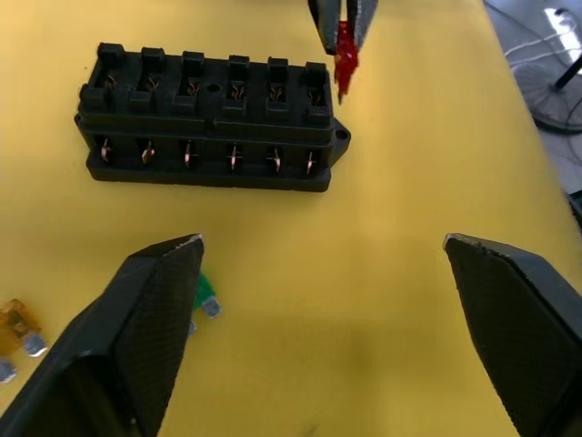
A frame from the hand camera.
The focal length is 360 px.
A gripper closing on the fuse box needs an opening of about 4.9 cm.
